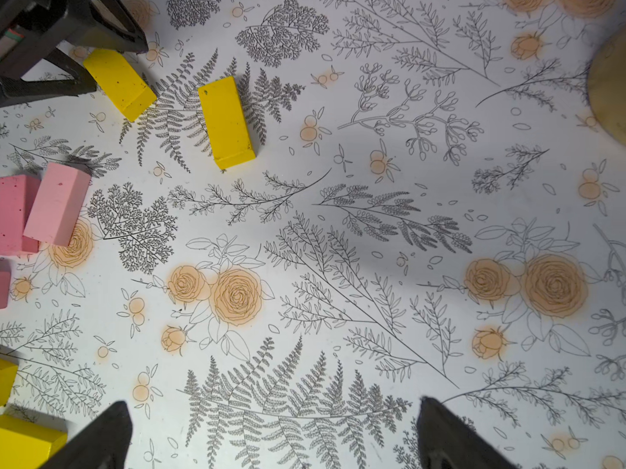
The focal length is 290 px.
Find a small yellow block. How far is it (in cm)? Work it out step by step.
Position in the image: (225, 122)
Edge pixels: (214, 82), (236, 164)
Size in the image = sqrt((236 - 214)**2 + (164 - 82)**2) = 85 px
Actual size ~ 6.3 cm
Distance = focal length * actual size / size in the image = 290 * 6.3 / 85 = 21.5 cm
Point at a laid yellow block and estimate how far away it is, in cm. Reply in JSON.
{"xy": [15, 445], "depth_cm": 21.3}
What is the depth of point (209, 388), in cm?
21.4
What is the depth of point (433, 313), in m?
0.200
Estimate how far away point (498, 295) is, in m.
0.197
